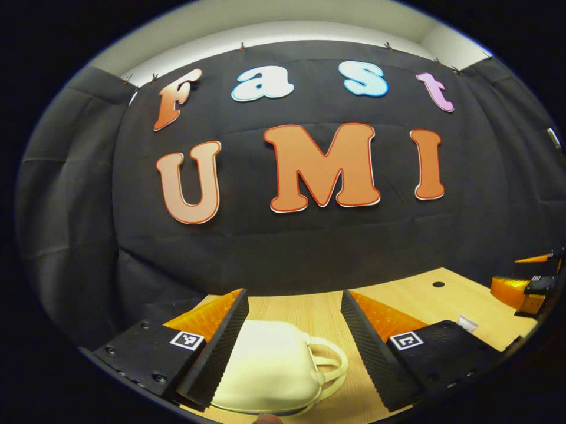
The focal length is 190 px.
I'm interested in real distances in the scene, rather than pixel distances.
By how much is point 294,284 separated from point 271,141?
1.924 ft

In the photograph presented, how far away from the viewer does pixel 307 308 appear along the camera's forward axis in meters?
0.64

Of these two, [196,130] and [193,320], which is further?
[196,130]

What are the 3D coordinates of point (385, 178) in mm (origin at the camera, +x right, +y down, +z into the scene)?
(348, -132, 568)

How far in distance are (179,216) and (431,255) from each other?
1035 mm

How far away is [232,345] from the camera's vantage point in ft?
0.29

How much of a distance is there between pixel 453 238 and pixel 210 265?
1020 millimetres

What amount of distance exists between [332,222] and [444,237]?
51.5 cm

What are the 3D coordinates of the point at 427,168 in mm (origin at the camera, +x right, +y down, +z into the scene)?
(514, -182, 517)

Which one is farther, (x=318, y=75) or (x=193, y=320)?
(x=318, y=75)

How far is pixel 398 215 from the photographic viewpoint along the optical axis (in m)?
0.59

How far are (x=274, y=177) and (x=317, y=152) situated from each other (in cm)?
16.0

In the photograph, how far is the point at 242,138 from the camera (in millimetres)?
557

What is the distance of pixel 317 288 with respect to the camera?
0.68 m

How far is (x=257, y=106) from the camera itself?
526mm

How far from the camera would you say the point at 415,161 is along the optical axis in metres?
0.52

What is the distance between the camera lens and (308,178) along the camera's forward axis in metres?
0.57

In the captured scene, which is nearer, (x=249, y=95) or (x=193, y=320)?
(x=193, y=320)

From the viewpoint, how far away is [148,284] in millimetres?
616

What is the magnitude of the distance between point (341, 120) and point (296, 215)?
385 mm

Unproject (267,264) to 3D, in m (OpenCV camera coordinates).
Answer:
(-0.056, 0.216, 0.657)
